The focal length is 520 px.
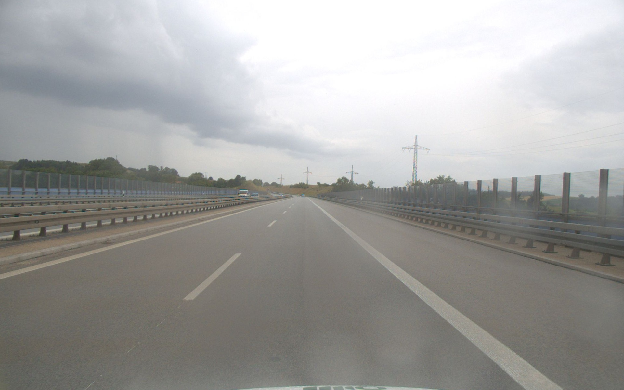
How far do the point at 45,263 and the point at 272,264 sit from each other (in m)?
4.74

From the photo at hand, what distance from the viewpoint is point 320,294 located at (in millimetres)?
7953

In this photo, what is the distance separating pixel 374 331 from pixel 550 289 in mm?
4154

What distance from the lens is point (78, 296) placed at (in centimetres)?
757

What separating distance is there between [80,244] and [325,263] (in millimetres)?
6934

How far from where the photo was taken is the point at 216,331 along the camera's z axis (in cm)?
586

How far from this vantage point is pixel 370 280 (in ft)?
30.3

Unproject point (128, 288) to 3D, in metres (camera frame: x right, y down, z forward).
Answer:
(-2.99, 1.46, 8.30)

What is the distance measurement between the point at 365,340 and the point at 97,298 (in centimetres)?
421

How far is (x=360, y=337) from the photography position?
5.57 metres

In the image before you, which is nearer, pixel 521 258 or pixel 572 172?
pixel 521 258

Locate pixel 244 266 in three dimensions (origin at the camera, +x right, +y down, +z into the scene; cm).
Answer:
(-154, 149, 1104)

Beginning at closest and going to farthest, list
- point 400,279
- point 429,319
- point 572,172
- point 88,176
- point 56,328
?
point 56,328, point 429,319, point 400,279, point 572,172, point 88,176

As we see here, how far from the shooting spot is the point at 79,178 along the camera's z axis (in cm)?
5132

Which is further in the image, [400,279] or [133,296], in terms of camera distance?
[400,279]

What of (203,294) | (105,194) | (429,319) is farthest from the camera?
(105,194)

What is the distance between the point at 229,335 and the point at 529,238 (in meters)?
14.8

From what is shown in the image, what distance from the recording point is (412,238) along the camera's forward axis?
18.8 metres

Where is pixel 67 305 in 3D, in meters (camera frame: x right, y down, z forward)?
(-3.33, 1.45, 7.00)

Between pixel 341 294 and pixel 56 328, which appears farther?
pixel 341 294

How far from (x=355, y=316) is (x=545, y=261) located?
7.63 m

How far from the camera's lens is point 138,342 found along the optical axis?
5289 millimetres

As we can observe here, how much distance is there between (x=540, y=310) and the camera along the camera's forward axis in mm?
7105
